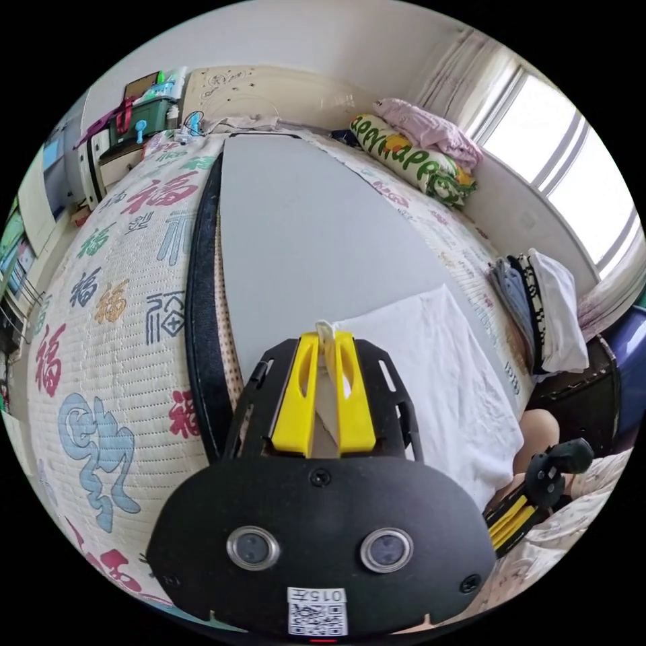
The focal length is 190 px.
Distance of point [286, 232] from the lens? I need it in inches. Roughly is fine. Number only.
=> 13
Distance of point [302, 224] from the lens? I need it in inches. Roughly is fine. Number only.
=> 14
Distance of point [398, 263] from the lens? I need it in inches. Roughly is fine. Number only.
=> 15
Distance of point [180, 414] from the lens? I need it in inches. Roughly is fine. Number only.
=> 7
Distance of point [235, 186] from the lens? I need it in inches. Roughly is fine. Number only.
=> 15
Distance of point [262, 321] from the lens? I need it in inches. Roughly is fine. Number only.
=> 9
